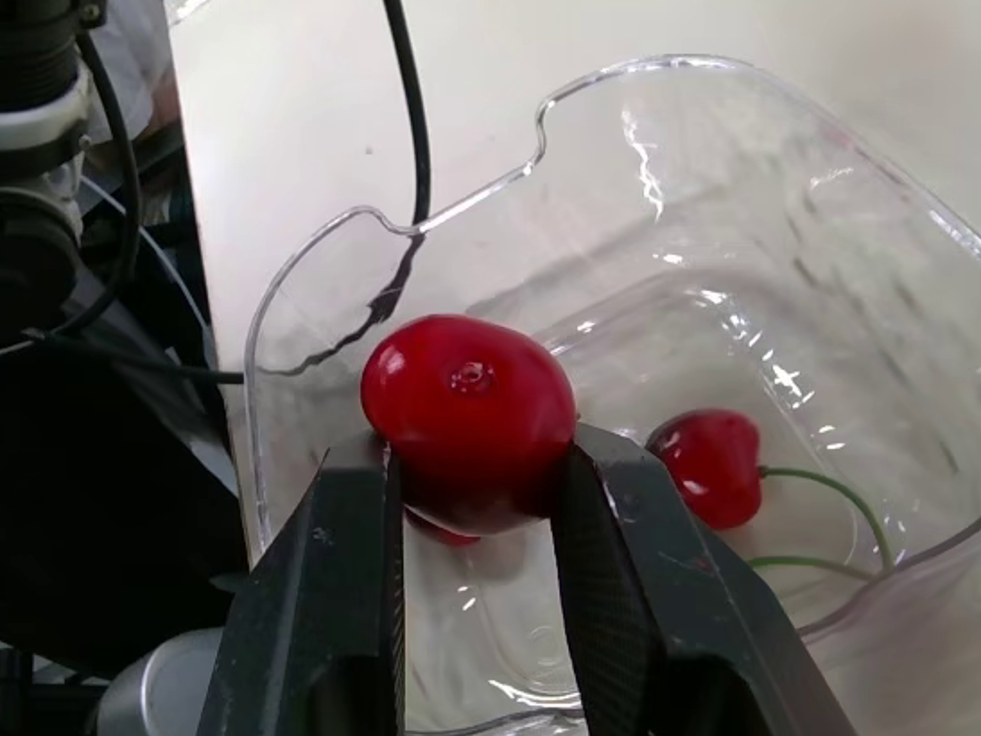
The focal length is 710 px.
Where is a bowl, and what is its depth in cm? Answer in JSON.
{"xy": [698, 239], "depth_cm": 23.4}
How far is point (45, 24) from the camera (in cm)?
19.5
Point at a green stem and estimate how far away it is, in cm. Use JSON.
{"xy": [764, 473], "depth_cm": 19.2}
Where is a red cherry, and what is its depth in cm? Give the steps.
Position in the image: (467, 397)
Endpoints: (361, 390), (562, 457)
Size in pixels = sqrt((562 - 361)^2 + (457 - 390)^2) = 212 px
True size: about 2.7 cm
Distance from the camera = focal length * true size / size in pixels = 710 * 2.7 / 212 = 9.0 cm
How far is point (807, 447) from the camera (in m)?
0.193
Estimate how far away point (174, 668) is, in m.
0.364
